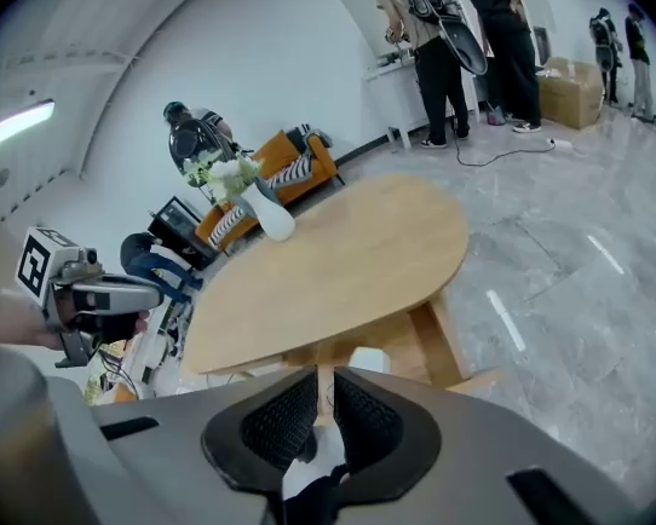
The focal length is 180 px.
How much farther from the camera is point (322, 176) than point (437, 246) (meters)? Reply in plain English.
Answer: The depth of point (322, 176) minus the depth of point (437, 246) comes out to 1.29 metres.
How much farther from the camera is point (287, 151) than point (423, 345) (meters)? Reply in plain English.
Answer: The depth of point (287, 151) minus the depth of point (423, 345) comes out to 1.49 metres.
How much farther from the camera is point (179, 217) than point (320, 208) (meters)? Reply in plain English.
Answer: The depth of point (179, 217) minus the depth of point (320, 208) comes out to 1.53 metres.
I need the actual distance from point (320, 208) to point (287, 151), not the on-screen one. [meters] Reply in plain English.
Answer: In the real scene, point (320, 208) and point (287, 151) are separated by 1.59 metres, point to point.
